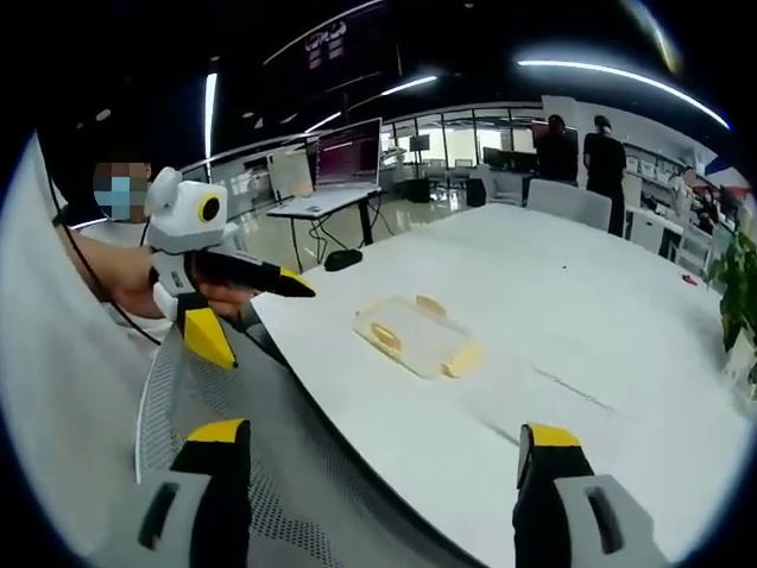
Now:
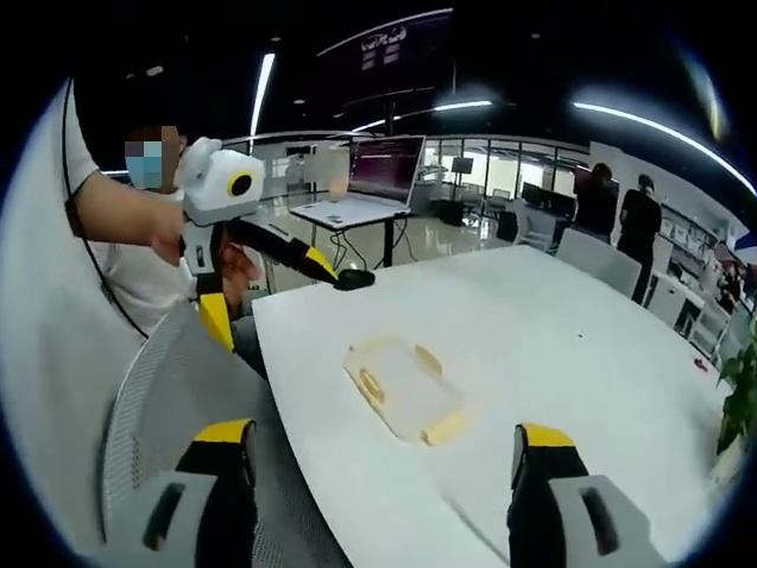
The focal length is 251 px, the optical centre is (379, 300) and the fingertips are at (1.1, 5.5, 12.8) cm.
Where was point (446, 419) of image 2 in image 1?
[462, 353]
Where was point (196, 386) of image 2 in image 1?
[219, 378]
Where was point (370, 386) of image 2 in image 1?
[384, 337]
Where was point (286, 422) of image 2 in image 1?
[314, 392]
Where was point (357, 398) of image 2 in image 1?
[373, 353]
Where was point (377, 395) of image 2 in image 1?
[393, 343]
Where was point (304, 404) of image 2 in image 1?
[326, 371]
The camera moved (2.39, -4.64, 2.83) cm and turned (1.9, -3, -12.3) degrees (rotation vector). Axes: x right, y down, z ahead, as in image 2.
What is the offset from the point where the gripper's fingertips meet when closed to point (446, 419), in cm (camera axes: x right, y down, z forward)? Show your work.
Match in image 1: (462, 353)
Lens distortion: too large to triangulate
Estimated depth ≈ 28.9 cm
Right of the camera ≈ 8.6 cm
Down from the camera ≈ 15.3 cm
Offset = (right, down, depth) − fingertips = (8.6, 15.3, 28.9) − (1.1, 5.5, 12.8) = (7.5, 9.8, 16.1) cm
If I closed now, would that point be between the fingertips? no
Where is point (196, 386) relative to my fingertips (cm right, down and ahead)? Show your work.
Match in image 1: (219, 378)
Lens distortion: too large to triangulate
Estimated depth ≈ 19.7 cm
Right of the camera ≈ -19.0 cm
Down from the camera ≈ 9.0 cm
Offset = (right, down, depth) − fingertips = (-19.0, 9.0, 19.7) − (1.1, 5.5, 12.8) = (-20.1, 3.5, 6.9) cm
If I closed now, would that point be between the fingertips? no
